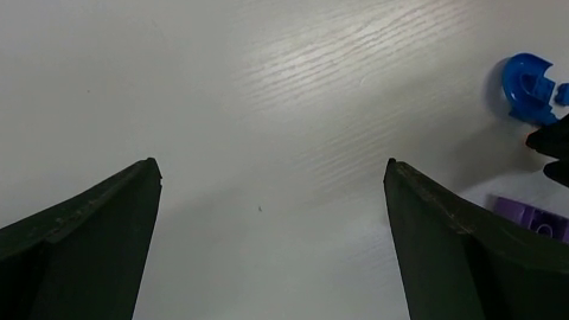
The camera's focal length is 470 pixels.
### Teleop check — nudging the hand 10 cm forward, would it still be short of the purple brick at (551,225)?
No.

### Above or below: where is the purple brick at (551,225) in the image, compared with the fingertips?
Below.

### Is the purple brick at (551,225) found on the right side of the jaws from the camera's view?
Yes.

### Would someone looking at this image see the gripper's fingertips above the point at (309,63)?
No.

